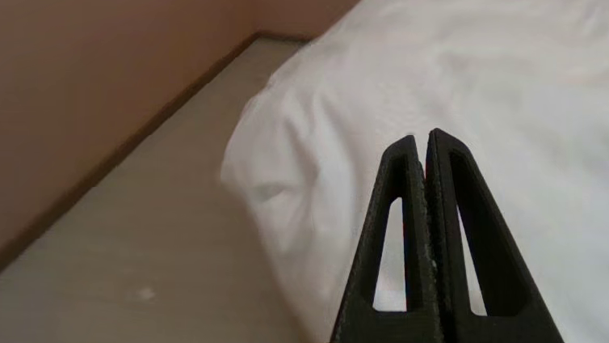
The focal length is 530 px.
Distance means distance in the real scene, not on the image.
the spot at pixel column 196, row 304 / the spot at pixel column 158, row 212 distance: 29.1 cm.
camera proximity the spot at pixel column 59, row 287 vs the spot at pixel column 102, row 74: The spot at pixel column 59, row 287.
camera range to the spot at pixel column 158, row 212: 129.8 cm.
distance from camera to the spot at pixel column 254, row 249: 120.5 cm.
